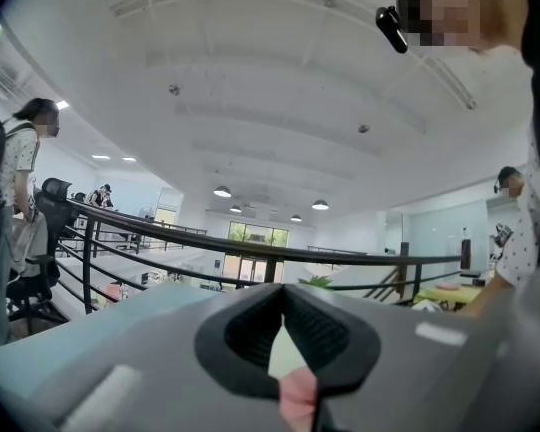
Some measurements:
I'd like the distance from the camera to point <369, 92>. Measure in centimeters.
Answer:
roughly 190.6 centimeters
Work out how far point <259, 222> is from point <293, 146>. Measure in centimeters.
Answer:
roughly 386.8 centimeters
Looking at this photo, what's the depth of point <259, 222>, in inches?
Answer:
roughly 273.8 inches
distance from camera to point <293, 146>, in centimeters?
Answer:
roughly 409.6 centimeters
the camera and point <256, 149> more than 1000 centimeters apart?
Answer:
no
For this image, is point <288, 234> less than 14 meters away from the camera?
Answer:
yes
